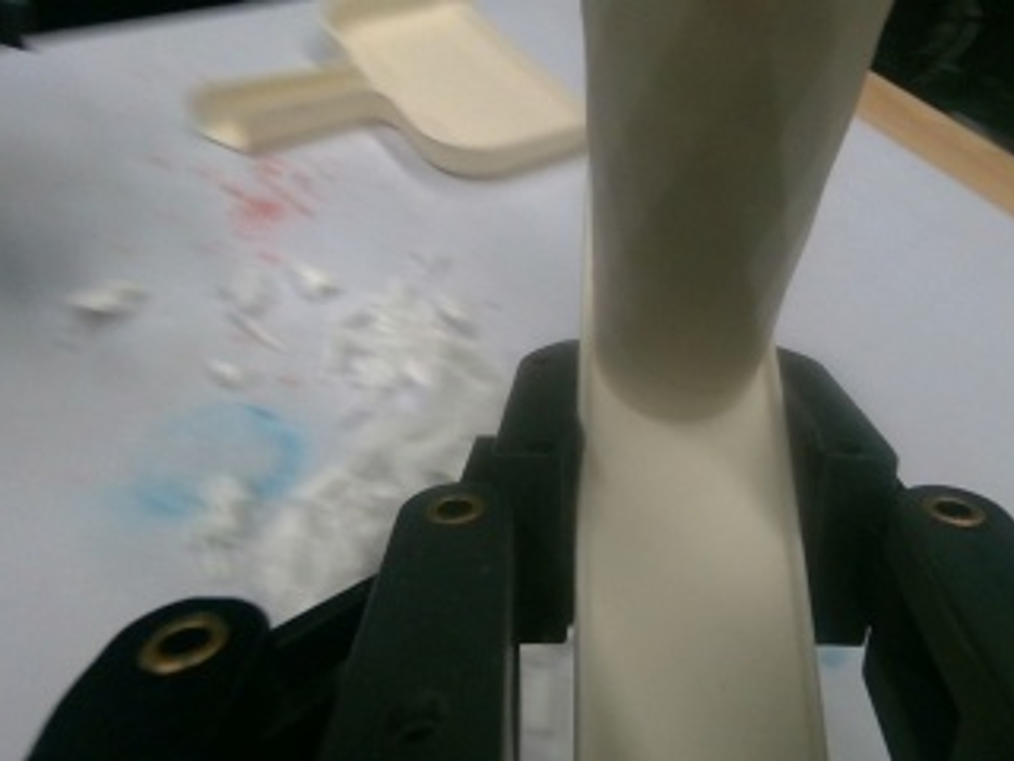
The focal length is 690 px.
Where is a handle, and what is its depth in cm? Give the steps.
Position in the image: (258, 115)
Opposite edges: (198, 123), (380, 96)
Size in pixels = √((380 − 198)² + (123 − 96)²) = 184 px
Actual size ≈ 8.5 cm
Distance from the camera = focal length × actual size / size in pixels = 690 × 8.5 / 184 = 31.9 cm
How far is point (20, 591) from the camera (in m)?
0.20
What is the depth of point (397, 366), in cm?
26.0
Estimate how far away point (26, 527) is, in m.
0.21
